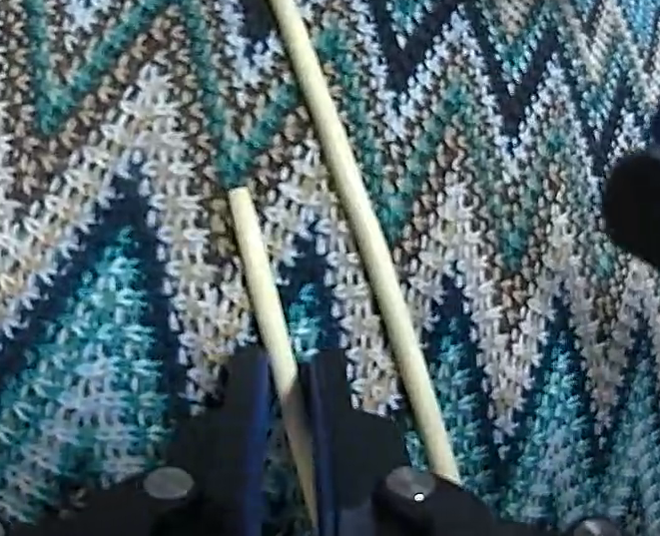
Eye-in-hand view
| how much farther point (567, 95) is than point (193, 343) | 68 millimeters |
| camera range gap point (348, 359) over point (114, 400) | 22 millimeters |
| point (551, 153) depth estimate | 171 millimeters |
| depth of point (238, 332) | 118 millimeters |
